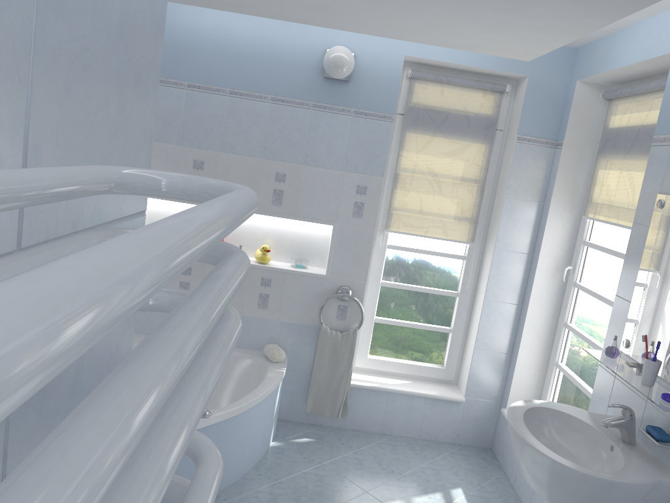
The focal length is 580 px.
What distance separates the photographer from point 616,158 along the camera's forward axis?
10.4 feet

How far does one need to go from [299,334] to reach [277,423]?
1.98 ft

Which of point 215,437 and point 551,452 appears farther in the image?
point 215,437

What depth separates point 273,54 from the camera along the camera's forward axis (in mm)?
3448

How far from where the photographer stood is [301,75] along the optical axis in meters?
3.47

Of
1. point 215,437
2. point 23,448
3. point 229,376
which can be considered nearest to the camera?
point 23,448

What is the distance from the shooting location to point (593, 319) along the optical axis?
10.5 feet

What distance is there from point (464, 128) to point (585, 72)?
76 cm

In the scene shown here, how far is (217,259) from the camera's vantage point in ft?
1.24

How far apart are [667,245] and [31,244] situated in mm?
2435

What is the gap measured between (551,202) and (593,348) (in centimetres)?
91

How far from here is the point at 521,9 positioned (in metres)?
2.19

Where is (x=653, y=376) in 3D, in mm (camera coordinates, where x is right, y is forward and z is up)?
(1146, 2090, -451)

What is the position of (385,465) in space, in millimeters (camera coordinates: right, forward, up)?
(302, 3451, -1274)

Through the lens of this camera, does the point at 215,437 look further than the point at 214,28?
No

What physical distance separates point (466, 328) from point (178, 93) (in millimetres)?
2401

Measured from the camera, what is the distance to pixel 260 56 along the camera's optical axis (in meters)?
3.45

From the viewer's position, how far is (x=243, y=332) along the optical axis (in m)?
3.73

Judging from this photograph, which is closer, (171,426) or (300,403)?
(171,426)

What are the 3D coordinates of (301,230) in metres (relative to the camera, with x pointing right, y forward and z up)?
(-0.22, 3.82, 0.14)

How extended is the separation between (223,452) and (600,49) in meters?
2.91

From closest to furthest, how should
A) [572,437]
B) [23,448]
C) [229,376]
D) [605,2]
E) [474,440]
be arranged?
[23,448], [605,2], [572,437], [229,376], [474,440]

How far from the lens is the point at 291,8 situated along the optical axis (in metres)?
2.75
